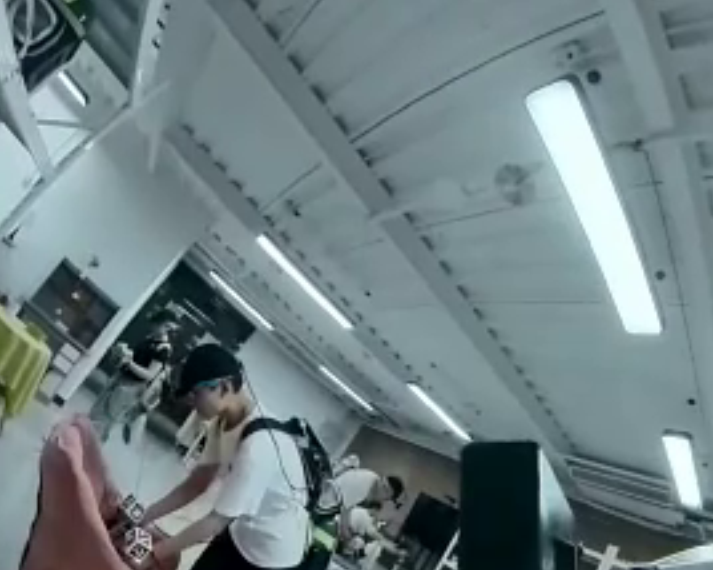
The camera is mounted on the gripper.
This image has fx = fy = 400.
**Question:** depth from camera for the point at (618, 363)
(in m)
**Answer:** Roughly 2.35 metres from the viewpoint.

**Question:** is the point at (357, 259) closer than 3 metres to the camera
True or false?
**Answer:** false

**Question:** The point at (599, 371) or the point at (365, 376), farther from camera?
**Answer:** That's the point at (365, 376).

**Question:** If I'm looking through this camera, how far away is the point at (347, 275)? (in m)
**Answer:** 4.19 metres or so.

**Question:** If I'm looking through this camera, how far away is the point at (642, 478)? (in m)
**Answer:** That's 2.79 metres.

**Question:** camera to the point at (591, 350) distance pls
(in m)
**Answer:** The point at (591, 350) sits about 2.48 metres away.

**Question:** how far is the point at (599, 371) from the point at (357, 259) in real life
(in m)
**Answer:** roughly 2.30 metres

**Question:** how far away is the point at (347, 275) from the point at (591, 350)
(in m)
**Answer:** Somewhere around 2.47 metres.

